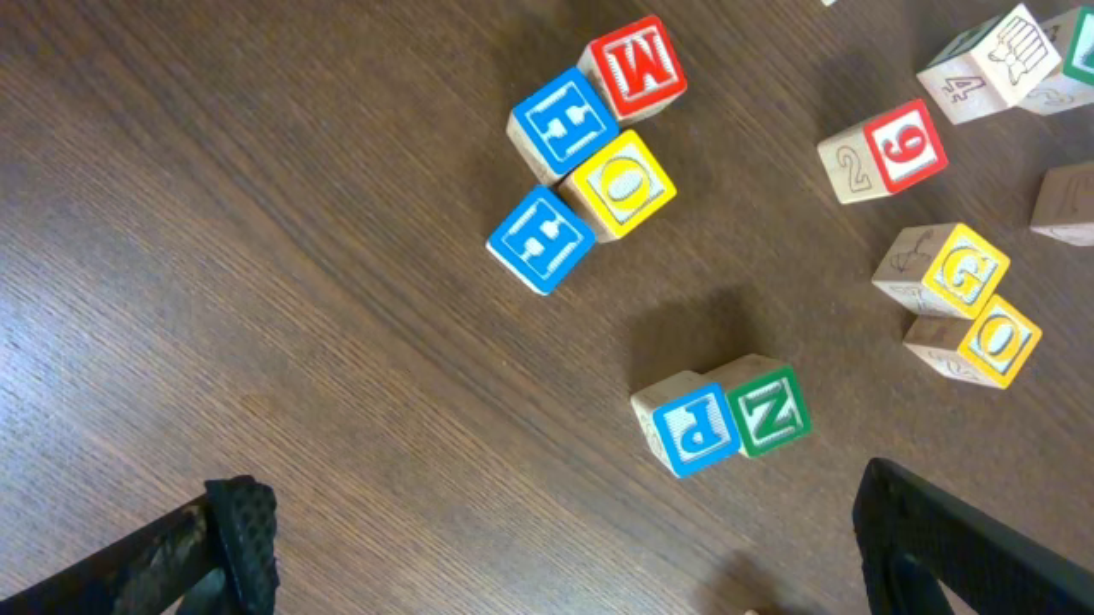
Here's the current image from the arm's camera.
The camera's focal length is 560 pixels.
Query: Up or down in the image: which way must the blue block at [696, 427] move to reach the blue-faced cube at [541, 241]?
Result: Up
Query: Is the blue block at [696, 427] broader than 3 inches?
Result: No
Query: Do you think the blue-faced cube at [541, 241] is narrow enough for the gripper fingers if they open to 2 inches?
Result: Yes
